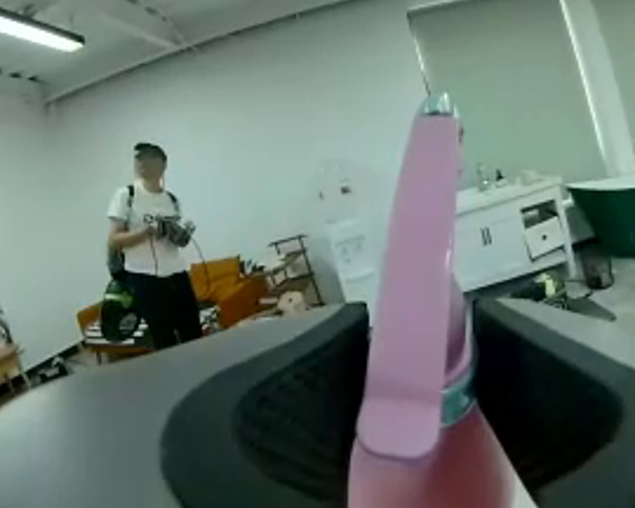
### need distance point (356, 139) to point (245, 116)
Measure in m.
1.022 m

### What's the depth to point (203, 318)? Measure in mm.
2875 mm

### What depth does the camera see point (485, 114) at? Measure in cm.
267.2 cm

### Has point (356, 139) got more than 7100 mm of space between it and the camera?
no

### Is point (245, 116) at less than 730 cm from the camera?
yes

